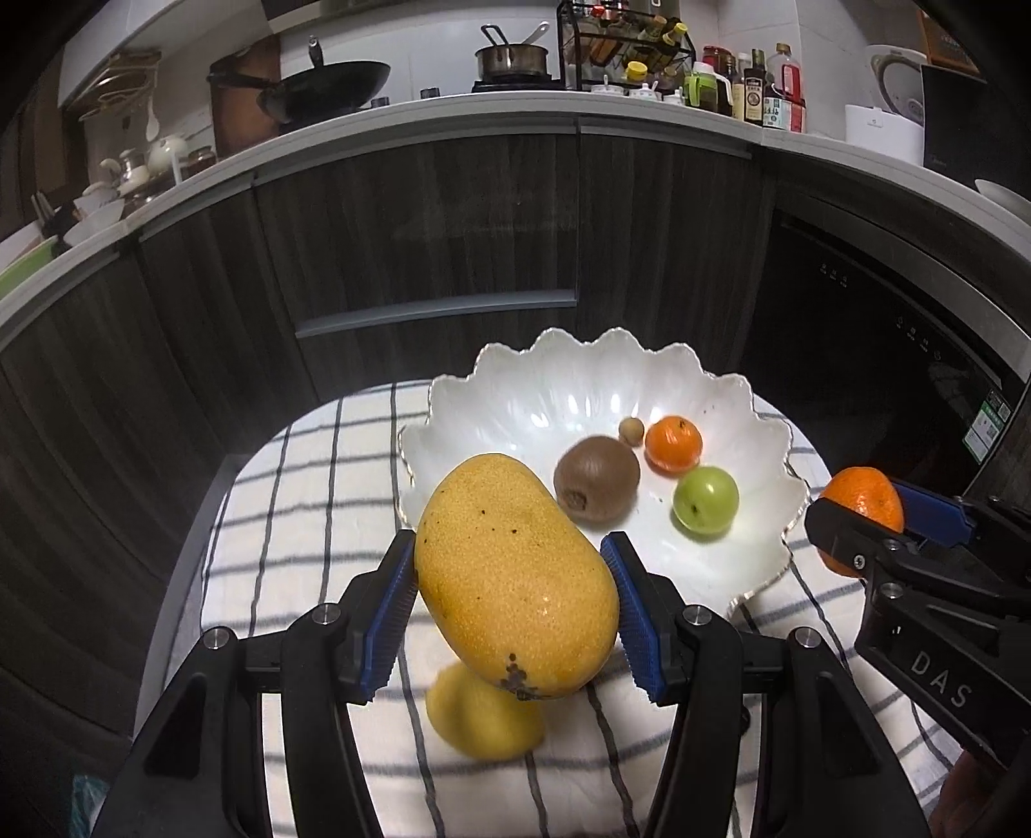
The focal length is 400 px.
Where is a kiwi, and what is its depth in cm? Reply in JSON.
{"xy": [597, 477], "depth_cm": 25.7}
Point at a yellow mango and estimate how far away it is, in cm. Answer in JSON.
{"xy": [513, 574], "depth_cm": 9.0}
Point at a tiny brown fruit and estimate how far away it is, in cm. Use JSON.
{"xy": [630, 430], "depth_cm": 32.5}
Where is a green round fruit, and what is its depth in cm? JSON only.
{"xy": [706, 500], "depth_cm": 23.9}
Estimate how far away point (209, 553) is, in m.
0.268
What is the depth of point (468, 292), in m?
0.724
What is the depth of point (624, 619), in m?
0.089
